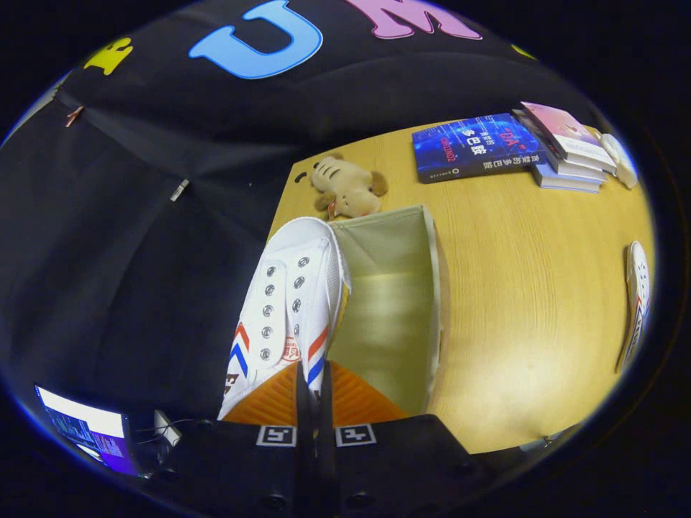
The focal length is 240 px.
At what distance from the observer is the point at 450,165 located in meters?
0.376

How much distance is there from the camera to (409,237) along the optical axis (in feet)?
0.886

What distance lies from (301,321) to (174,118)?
3.162 feet

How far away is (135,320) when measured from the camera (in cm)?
53.3

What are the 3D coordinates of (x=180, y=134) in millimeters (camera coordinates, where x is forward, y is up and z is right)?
(618, 572, -608)

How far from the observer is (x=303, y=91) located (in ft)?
1.704

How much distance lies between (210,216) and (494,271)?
0.984 m

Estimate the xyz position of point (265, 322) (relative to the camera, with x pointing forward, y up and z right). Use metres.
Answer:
(0.146, -0.049, -0.052)

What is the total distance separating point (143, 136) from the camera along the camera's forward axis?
0.543 meters

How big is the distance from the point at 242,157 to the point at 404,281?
32.08 inches

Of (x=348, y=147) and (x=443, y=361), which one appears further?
(x=348, y=147)

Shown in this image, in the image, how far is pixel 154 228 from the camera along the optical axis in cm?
65.5

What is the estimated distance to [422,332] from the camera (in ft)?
1.028

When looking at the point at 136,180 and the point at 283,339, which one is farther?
the point at 136,180

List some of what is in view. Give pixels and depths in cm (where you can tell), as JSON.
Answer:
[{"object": "open beige storage box", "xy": [434, 287]}, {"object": "white canvas shoe", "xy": [287, 301], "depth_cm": 15.1}, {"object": "wooden table", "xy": [525, 310]}, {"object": "lit screen", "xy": [86, 427]}, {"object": "tan plush toy", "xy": [347, 188], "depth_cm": 45.5}, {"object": "blue book", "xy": [471, 147], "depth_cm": 35.9}]

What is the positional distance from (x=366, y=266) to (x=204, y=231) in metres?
0.768

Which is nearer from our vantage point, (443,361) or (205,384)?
(443,361)

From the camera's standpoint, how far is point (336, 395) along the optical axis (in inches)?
3.78
